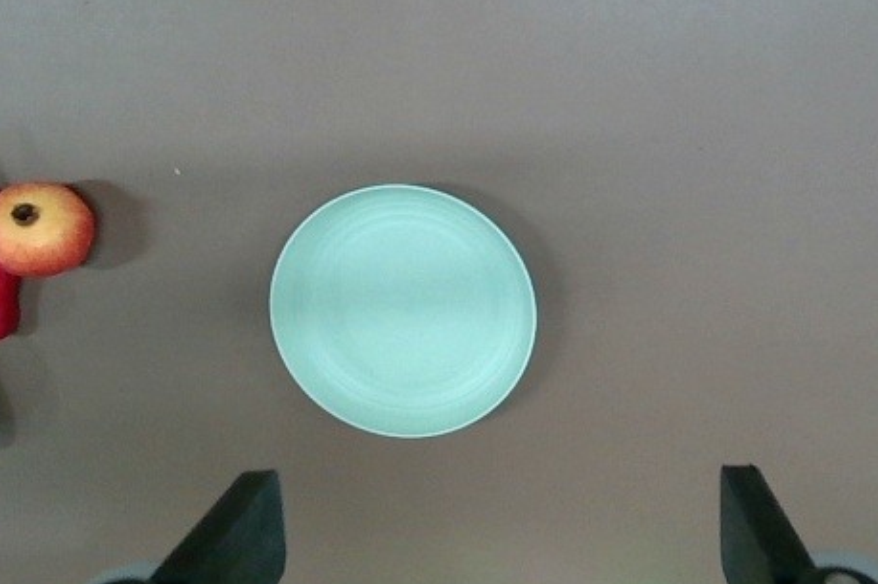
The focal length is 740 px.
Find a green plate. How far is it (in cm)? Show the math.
Position in the image: (403, 313)
Edge pixels: (271, 312), (535, 312)
Span in pixels = 535 - 271 = 264 px
Actual span ~ 22.3 cm
Distance = focal length * actual span / span in pixels = 740 * 22.3 / 264 = 62.5 cm
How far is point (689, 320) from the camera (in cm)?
64.2
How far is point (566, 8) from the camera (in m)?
0.589
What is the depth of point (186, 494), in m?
0.695
